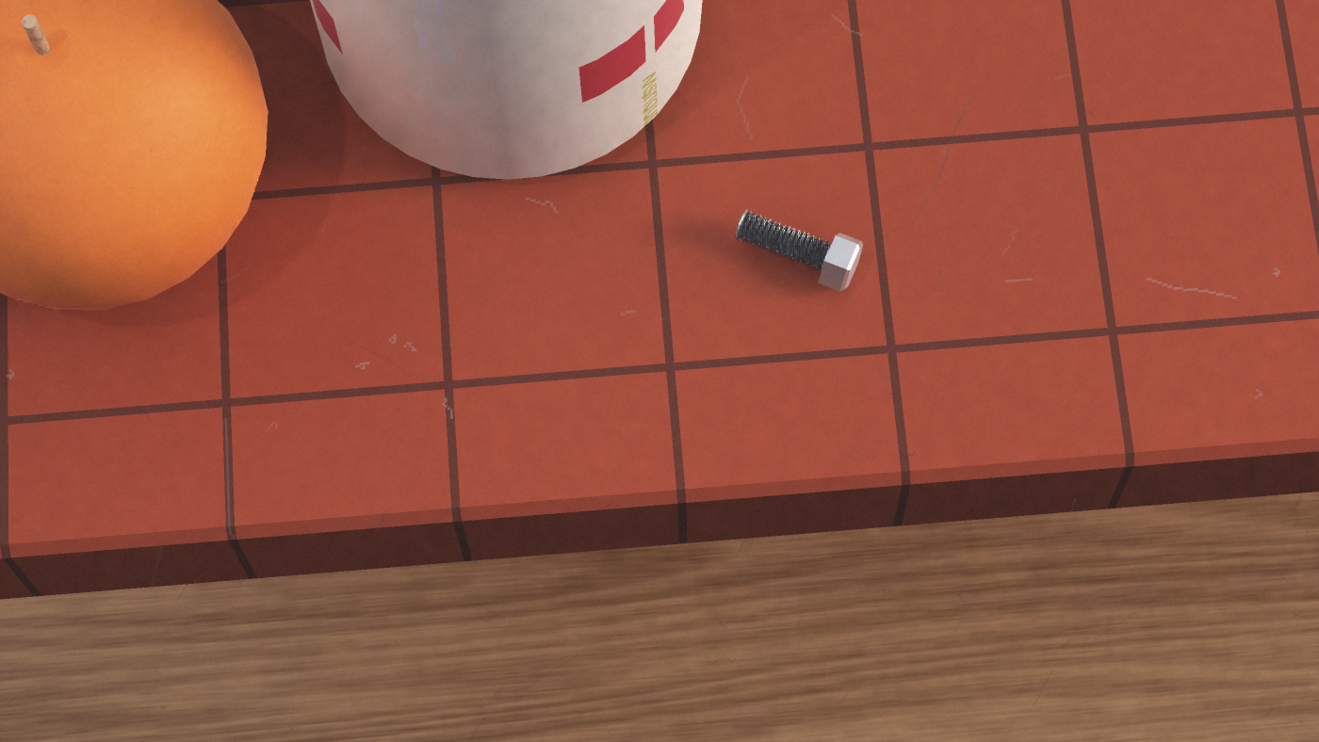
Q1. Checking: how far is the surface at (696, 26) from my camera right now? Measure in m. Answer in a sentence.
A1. The distance between the lens and the surface at (696, 26) is 0.542 m.

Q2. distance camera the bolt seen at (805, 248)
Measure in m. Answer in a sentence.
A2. The distance from the camera to the bolt seen at (805, 248) is 0.533 m.

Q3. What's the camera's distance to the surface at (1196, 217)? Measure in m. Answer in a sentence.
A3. The camera's distance to the surface at (1196, 217) comes out to 0.541 m.

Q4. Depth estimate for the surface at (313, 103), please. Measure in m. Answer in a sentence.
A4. The distance between the lens and the surface at (313, 103) is 0.552 m.

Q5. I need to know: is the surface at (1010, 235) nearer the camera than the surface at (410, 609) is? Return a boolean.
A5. True

